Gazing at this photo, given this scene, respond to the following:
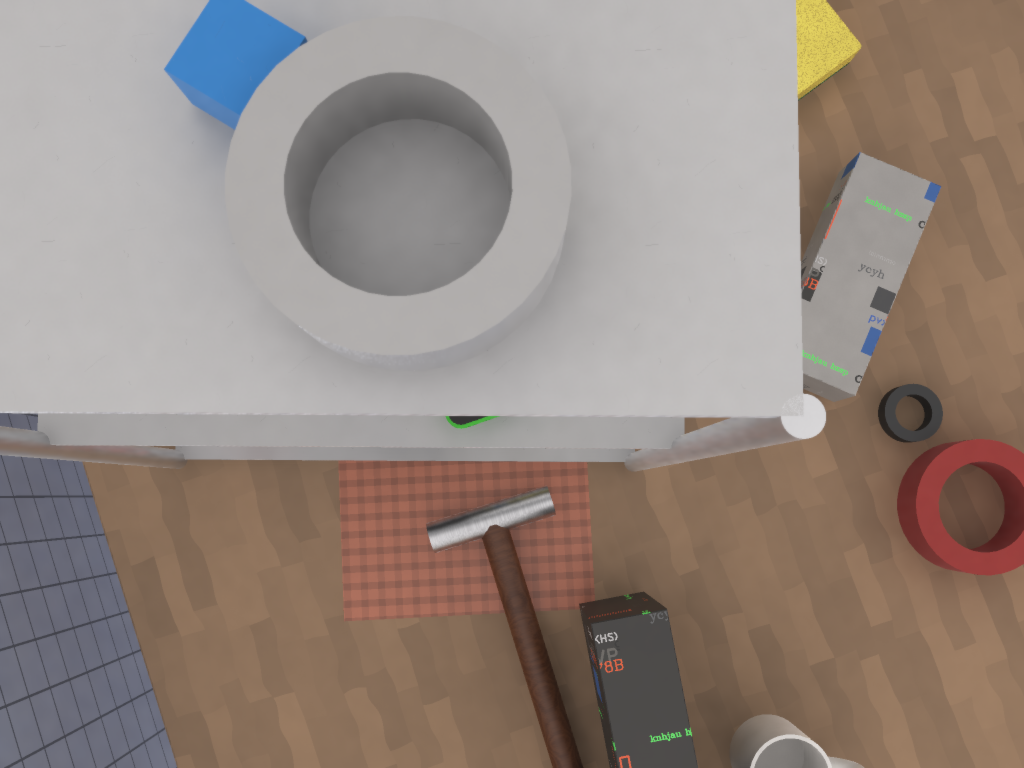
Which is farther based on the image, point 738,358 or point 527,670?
point 527,670

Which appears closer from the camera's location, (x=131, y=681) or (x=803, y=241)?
(x=803, y=241)

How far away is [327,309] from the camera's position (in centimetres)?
37.7

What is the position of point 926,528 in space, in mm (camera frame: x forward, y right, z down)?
(962, 347, 121)

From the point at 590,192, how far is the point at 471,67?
71mm

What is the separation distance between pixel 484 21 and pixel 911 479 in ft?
2.273

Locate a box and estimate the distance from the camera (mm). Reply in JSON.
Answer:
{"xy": [857, 269], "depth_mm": 966}

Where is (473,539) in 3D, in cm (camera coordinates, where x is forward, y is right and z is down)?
(99.0, -3.3, 13.4)

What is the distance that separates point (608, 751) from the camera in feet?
3.136

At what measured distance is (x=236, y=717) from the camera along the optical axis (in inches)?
39.16

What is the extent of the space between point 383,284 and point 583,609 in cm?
58.0

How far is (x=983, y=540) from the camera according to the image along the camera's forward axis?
1.009 metres

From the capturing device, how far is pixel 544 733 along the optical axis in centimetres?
97.3

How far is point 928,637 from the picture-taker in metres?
1.001

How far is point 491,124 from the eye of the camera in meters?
0.390

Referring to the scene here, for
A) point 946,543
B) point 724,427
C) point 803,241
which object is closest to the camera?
point 724,427

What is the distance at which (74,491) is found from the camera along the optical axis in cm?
145.6

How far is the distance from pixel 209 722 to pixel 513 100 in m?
0.769
